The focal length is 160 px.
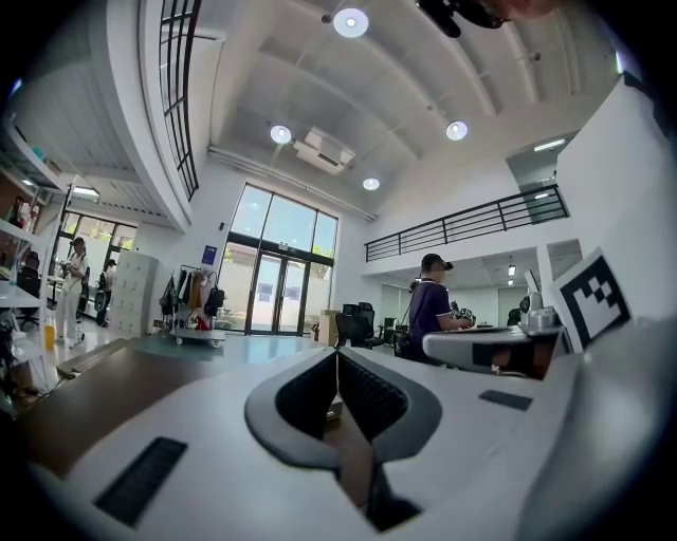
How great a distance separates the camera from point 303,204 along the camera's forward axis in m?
5.479

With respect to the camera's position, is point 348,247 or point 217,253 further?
point 348,247

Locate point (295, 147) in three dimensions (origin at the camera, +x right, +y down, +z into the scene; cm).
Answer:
(-118.7, -351.2, 381.6)

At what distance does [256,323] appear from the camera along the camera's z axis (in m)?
4.152

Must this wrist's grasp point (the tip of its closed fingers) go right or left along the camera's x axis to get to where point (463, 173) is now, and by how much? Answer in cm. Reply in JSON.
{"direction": "right", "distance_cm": 369.2}

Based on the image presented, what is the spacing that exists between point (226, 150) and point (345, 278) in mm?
5611

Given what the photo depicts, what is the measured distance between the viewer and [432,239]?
4.264m

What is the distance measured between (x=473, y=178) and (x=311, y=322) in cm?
662.2

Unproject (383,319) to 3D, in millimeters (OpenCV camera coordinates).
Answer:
(2031, 2173, 6787)

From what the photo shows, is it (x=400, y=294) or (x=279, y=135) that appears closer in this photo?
(x=279, y=135)

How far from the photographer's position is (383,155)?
4760 mm

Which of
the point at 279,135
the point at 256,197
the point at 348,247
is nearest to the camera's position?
the point at 279,135

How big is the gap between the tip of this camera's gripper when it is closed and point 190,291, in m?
4.152

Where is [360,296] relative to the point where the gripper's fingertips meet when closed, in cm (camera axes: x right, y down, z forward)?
(87.0, 94.7, 602.7)

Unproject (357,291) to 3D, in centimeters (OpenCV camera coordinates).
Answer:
(74.5, 78.4, 607.6)

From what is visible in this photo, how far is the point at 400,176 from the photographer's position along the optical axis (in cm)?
553.0

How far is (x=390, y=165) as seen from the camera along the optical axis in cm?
511.5

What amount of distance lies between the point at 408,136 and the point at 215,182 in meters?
6.092

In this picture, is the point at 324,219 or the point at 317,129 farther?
the point at 324,219

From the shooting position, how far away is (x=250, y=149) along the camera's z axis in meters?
3.971

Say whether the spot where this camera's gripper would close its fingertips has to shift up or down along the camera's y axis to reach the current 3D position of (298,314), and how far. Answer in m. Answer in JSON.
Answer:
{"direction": "down", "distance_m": 1.339}

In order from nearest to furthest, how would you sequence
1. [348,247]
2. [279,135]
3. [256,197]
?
[279,135] < [256,197] < [348,247]

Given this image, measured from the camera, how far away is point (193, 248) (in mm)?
3148

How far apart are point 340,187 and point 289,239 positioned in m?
2.927

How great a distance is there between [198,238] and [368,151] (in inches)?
226.28

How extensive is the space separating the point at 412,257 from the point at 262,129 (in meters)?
6.010

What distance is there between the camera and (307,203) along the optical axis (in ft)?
17.988
